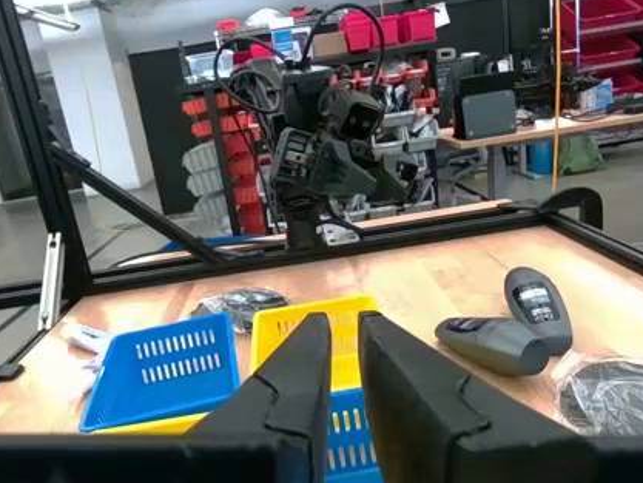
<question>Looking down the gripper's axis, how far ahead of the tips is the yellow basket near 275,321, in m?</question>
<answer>0.330 metres</answer>
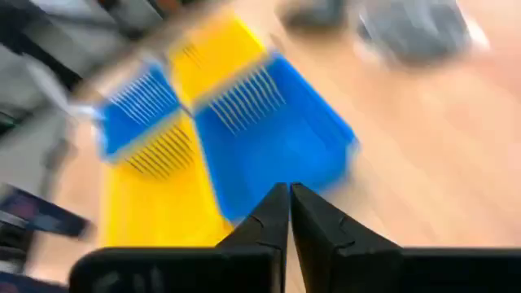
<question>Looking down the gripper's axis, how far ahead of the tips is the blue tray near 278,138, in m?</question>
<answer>0.172 metres</answer>
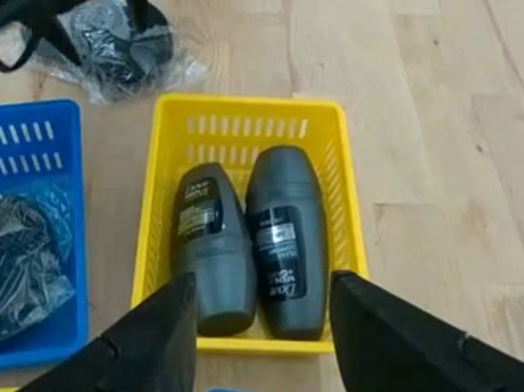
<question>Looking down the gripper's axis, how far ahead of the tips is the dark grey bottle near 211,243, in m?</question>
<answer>0.152 metres</answer>
